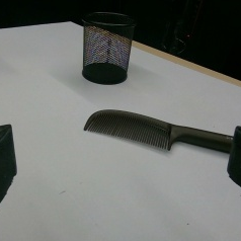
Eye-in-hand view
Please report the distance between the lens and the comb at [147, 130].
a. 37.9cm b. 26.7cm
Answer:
b.
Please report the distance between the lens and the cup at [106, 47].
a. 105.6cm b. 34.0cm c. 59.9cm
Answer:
b.
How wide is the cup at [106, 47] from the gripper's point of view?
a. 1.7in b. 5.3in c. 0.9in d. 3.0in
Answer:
d.
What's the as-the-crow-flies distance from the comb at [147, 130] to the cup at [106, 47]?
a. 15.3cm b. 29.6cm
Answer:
a.
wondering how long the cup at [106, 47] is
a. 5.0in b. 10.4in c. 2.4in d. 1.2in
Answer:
a.
